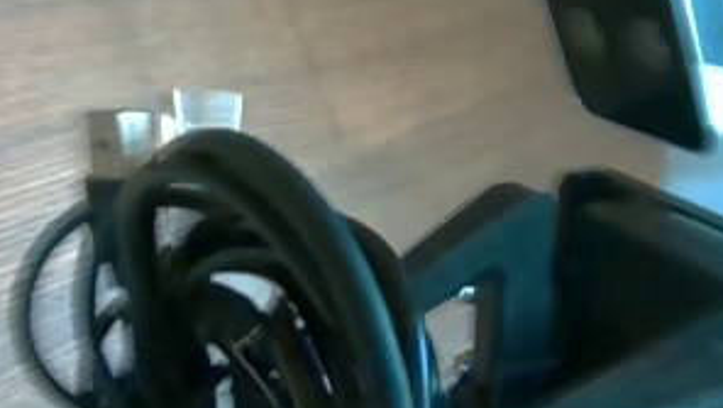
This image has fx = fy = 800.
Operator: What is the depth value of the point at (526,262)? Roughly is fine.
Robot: Close to 0.17 metres.
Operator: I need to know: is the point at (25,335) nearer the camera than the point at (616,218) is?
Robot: No
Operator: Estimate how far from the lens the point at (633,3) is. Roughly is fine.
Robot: Looks like 0.13 metres.
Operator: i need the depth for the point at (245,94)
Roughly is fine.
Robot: Around 0.37 metres.
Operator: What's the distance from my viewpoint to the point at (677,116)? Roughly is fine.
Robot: About 0.14 metres.
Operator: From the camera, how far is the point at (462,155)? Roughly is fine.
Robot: Around 0.49 metres.
